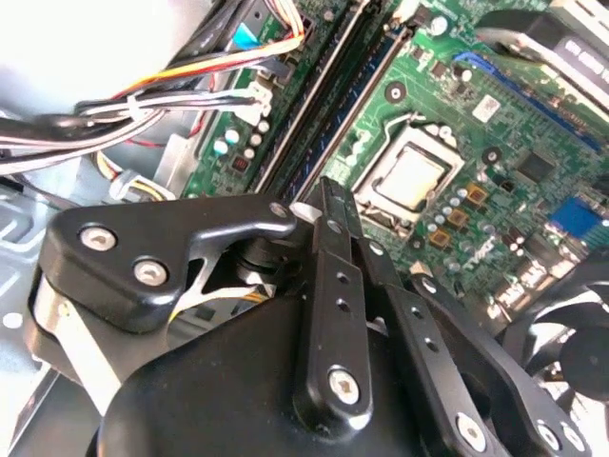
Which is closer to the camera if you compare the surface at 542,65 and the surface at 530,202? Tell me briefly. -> the surface at 542,65
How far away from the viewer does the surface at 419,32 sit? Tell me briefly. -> Roughly 0.198 m.
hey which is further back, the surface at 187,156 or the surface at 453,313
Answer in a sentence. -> I think the surface at 187,156.
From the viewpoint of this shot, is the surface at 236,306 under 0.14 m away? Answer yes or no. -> No.
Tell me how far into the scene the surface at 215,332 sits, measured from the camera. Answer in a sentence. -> It's 0.072 m away.
